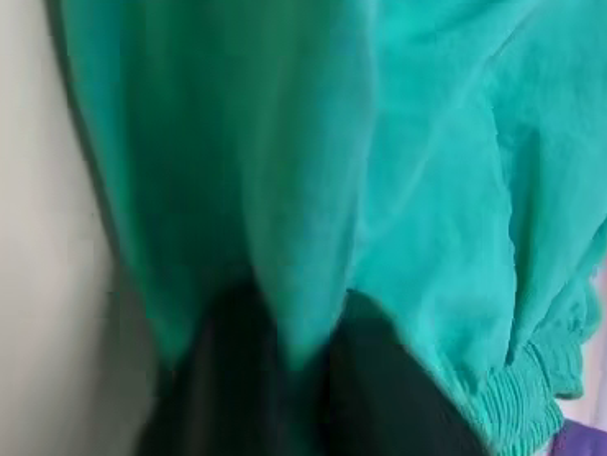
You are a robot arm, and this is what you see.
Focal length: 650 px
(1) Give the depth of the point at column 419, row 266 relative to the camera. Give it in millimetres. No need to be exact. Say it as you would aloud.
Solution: one hundred seventeen millimetres
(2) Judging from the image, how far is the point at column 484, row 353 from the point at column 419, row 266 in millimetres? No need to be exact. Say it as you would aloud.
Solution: thirty-one millimetres
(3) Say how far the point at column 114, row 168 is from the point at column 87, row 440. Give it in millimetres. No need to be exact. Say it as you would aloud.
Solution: thirty-six millimetres
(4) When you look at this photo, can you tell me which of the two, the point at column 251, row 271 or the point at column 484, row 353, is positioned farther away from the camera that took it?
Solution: the point at column 484, row 353
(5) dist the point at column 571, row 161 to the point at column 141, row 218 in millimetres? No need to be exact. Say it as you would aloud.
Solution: one hundred four millimetres
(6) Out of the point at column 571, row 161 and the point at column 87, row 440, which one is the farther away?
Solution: the point at column 571, row 161
